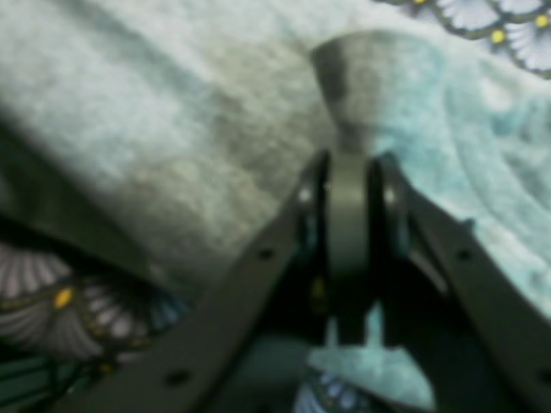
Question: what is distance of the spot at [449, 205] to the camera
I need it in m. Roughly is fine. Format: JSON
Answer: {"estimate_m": 0.15}

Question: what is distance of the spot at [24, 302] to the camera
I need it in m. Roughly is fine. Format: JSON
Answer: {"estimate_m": 0.16}

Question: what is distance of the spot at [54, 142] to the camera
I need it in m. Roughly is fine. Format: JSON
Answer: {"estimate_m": 0.13}

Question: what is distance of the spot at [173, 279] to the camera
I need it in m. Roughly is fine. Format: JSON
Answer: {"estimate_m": 0.13}

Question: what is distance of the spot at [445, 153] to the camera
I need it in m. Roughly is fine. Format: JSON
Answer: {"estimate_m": 0.15}

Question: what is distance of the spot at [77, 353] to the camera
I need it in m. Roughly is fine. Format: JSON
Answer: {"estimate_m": 0.16}

